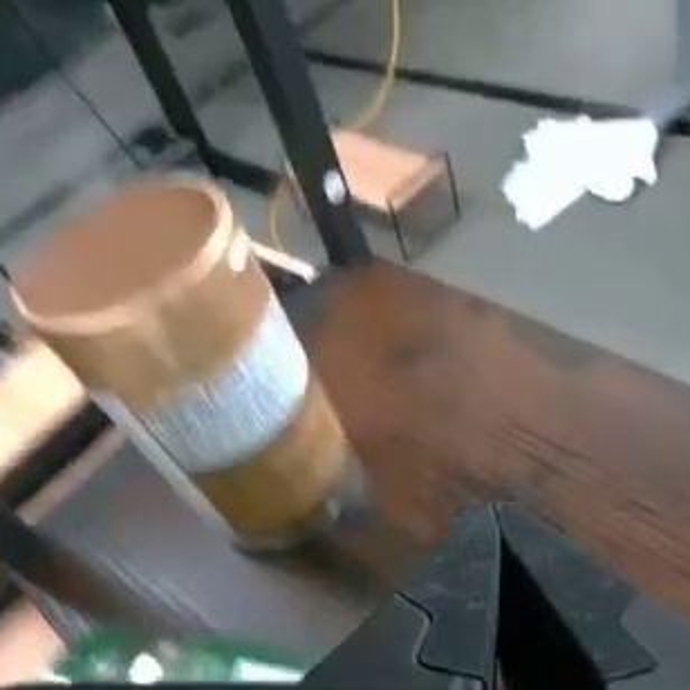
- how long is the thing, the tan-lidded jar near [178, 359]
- 11.7 centimeters.
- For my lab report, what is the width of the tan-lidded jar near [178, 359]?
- 5.3 centimeters.
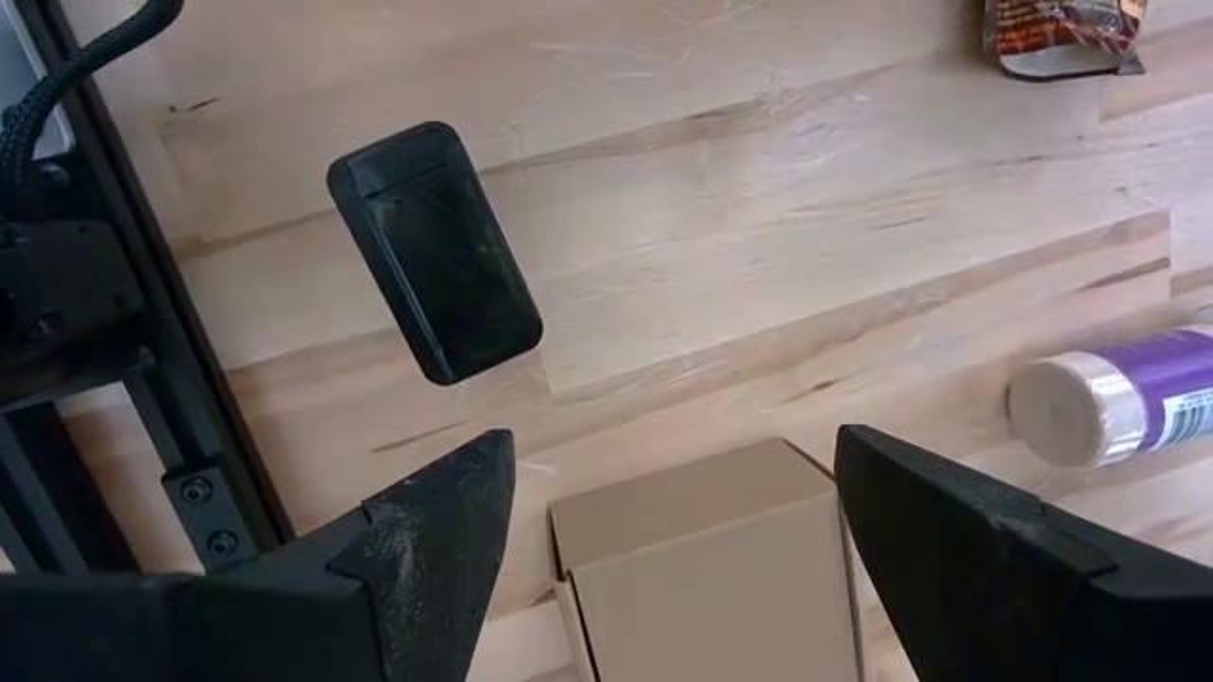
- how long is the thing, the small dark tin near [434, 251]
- 5.7 centimeters.
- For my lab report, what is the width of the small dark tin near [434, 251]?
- 3.1 centimeters.
